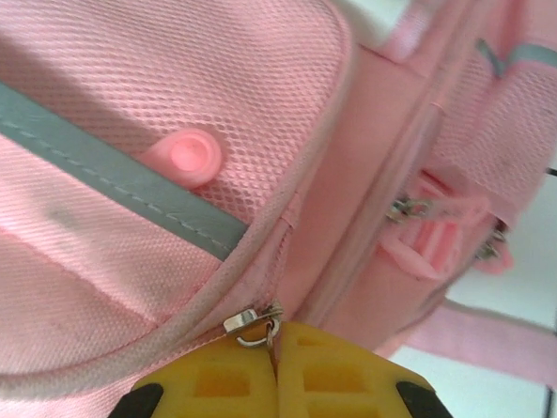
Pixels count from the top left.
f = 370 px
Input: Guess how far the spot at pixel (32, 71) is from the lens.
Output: Roughly 9.1 centimetres from the viewpoint.
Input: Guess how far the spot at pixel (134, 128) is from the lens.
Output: Roughly 9.1 centimetres from the viewpoint.
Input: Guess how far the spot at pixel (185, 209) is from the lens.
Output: Roughly 8.5 centimetres from the viewpoint.
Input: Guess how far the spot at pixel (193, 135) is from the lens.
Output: Roughly 8.9 centimetres from the viewpoint.
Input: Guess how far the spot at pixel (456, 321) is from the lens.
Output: Roughly 19.9 centimetres from the viewpoint.
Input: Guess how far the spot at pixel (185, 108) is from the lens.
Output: Roughly 9.3 centimetres from the viewpoint.
